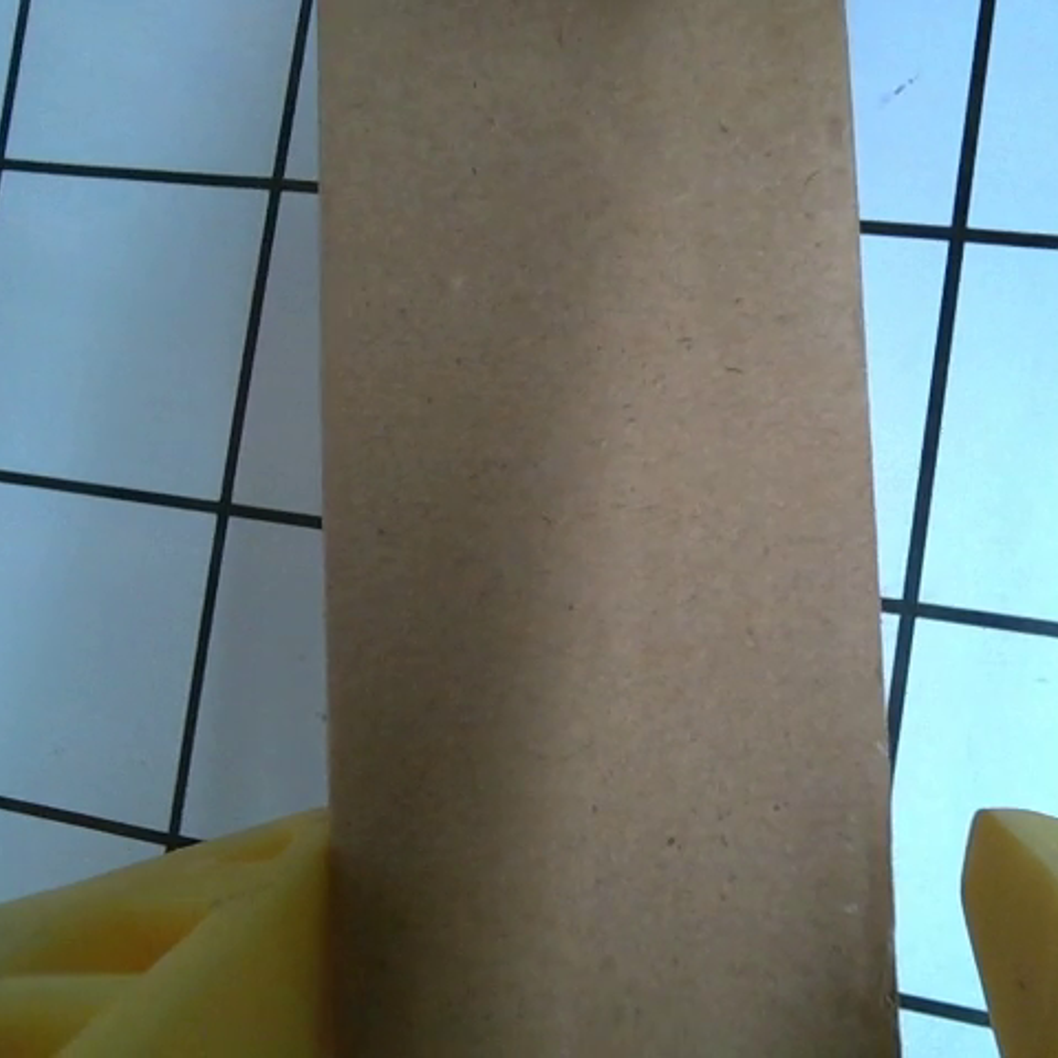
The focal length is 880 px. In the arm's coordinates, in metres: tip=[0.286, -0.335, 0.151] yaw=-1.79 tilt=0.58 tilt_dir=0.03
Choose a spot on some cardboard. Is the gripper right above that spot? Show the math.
Cardboard: pixel (609, 728)
Spot straight below the gripper: (674, 851)
Offset right in the picture: about -0.003 m
Offset up in the picture: about 0.016 m
Picture right, in the arm's axes = (cos(yaw), sin(yaw)) = (cos(-1.79), sin(-1.79)) = (-0.217, -0.976)
Picture up, in the arm's axes = (-sin(yaw), cos(yaw)) = (0.976, -0.217)
Move = offset right * picture right + offset up * picture up = -0.003 * (-0.217, -0.976) + 0.016 * (0.976, -0.217) = (0.016, -0.001) m
New position = tip + move = (0.286, -0.335) + (0.016, -0.001) = (0.302, -0.336) m
Length of the move = sqrt(0.016^2 + (-0.001)^2) = 0.016 m
Lined up (within 0.02 m)? 0.016 < 0.02, so yes
